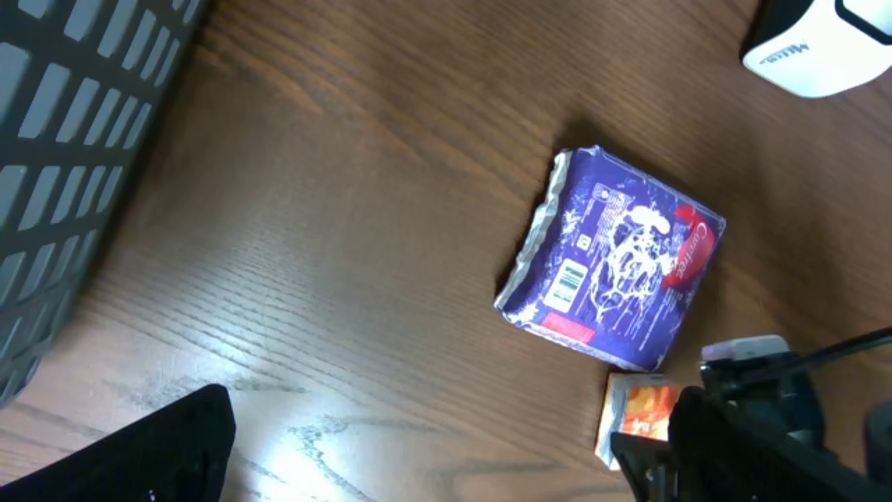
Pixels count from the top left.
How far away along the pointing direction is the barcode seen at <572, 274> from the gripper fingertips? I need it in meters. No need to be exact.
About 0.19 m.
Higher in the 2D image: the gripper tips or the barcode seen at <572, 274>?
The barcode seen at <572, 274>.
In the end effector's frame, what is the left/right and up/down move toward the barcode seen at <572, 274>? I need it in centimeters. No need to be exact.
Right by 8 cm, down by 7 cm.
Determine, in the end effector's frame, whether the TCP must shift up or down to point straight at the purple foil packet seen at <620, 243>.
Down.
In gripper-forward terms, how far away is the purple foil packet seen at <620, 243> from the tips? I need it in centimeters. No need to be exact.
About 20 cm.
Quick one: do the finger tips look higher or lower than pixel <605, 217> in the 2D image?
Lower.
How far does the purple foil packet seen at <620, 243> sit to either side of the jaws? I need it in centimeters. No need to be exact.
Right by 11 cm.
